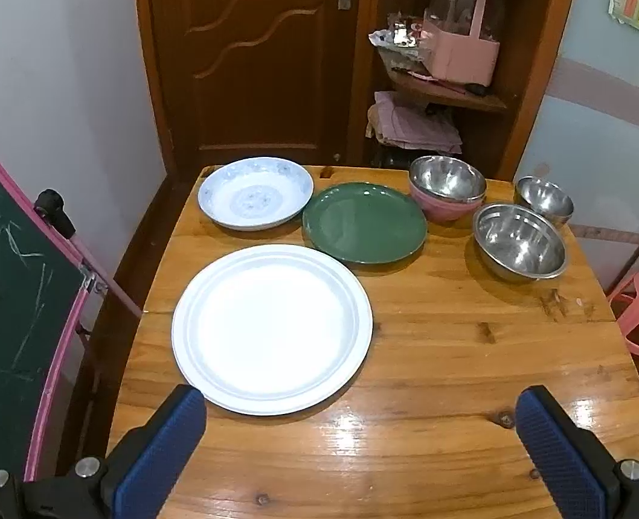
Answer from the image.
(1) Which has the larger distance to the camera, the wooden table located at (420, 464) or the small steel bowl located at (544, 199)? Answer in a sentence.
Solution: Of the wooden table located at (420, 464) and the small steel bowl located at (544, 199), the one with the larger depth is the small steel bowl.
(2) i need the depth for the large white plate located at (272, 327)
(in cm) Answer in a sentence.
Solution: Relative to the camera, the large white plate located at (272, 327) sits at a depth of 42.5 centimeters.
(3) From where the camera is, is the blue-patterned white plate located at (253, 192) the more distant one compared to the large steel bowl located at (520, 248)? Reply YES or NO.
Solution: YES
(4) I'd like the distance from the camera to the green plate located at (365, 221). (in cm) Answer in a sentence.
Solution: The distance between the lens and the green plate located at (365, 221) is 54.4 centimeters.
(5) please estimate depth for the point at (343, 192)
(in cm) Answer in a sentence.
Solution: The range from the camera to the point at (343, 192) is 57.6 centimeters.
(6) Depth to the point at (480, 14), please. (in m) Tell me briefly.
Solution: The point at (480, 14) is at a depth of 0.743 meters.
